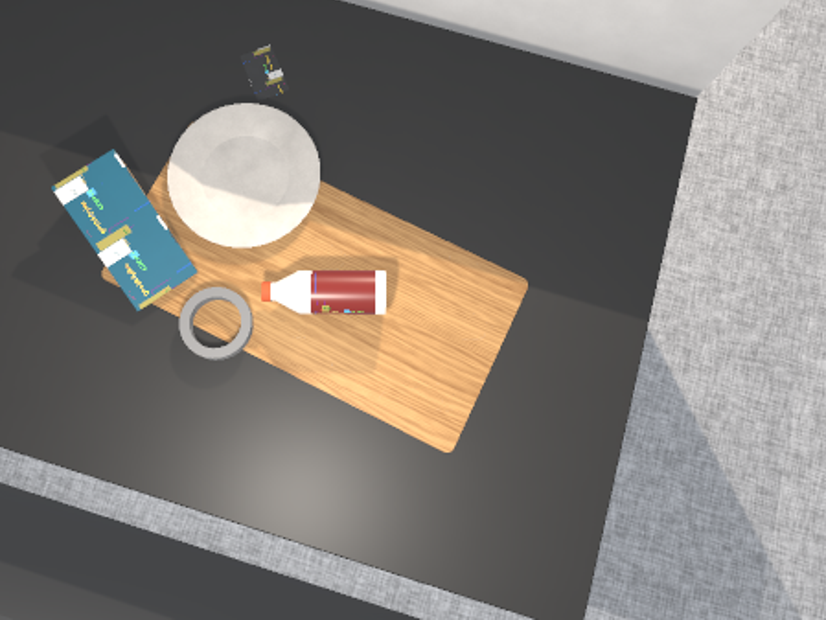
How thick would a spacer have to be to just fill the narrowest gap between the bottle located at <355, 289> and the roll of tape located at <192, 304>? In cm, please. about 2 centimetres
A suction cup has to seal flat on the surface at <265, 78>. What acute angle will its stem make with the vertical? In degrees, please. about 0°
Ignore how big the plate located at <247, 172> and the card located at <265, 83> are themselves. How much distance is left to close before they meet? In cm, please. about 2 centimetres
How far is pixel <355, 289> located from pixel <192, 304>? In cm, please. about 24 centimetres
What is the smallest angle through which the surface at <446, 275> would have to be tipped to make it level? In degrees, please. about 0°
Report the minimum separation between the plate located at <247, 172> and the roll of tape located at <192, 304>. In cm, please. about 6 centimetres
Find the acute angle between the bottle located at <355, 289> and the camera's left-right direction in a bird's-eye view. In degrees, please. about 0°
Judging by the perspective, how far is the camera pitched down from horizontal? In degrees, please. about 79°
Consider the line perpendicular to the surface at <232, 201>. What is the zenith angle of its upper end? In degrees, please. about 0°
